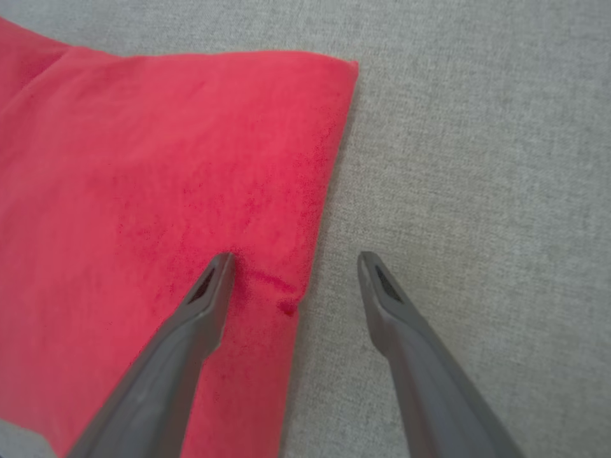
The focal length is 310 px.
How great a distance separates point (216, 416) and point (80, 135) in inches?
4.52

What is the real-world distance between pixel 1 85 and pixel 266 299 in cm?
15.6

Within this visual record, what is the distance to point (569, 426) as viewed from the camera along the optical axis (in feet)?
0.293

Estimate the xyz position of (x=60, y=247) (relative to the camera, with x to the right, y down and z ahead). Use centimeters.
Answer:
(-9.1, 0.7, 11.3)

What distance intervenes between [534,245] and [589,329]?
29mm

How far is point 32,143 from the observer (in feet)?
0.405

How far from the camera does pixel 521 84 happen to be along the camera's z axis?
0.358 ft

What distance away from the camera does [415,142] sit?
11.2 cm

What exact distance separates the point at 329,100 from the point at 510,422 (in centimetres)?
11.6

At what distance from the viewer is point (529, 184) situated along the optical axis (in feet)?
0.333

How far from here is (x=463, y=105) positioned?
11.2 centimetres

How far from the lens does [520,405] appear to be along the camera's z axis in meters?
0.093

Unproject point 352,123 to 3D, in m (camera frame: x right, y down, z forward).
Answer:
(0.018, -0.041, 0.120)

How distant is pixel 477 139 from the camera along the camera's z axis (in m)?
0.108

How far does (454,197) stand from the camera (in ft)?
0.347

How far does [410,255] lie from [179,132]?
0.298ft

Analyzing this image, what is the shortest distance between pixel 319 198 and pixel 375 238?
0.024 meters

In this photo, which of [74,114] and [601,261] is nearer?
[601,261]

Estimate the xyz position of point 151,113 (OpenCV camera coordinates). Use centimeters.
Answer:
(-5.7, -4.3, 11.5)

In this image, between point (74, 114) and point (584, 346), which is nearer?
point (584, 346)
